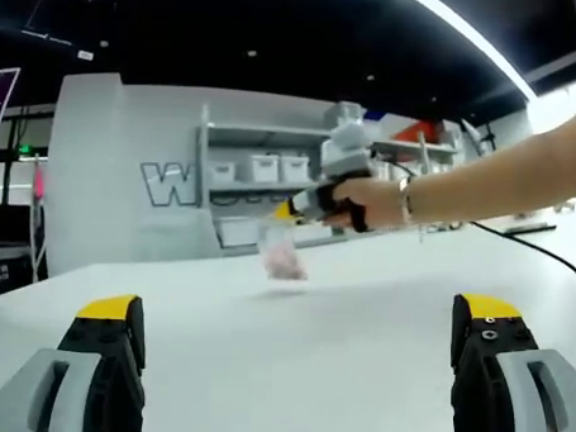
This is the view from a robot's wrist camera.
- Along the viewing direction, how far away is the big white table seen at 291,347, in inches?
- Roughly 9.3 inches from the viewpoint.
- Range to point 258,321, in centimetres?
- Depth: 32.2 centimetres.
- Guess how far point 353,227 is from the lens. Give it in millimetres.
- It's about 386 millimetres away.
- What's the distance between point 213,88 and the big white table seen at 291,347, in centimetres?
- About 340.8 centimetres apart.
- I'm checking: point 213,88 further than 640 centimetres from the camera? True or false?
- false
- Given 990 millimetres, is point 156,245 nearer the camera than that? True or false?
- false
